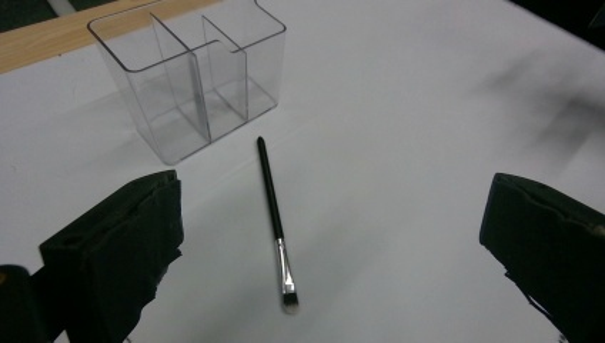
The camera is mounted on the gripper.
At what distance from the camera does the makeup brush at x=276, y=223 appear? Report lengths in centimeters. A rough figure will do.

About 25 cm.

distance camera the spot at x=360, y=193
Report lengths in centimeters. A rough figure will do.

About 28 cm.

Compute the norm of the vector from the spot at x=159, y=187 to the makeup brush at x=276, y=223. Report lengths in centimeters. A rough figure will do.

About 18 cm.

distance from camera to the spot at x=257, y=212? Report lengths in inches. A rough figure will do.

About 10 in.

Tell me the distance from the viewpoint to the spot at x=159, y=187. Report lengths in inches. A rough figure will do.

About 3 in.

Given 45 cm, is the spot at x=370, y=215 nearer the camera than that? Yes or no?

Yes.

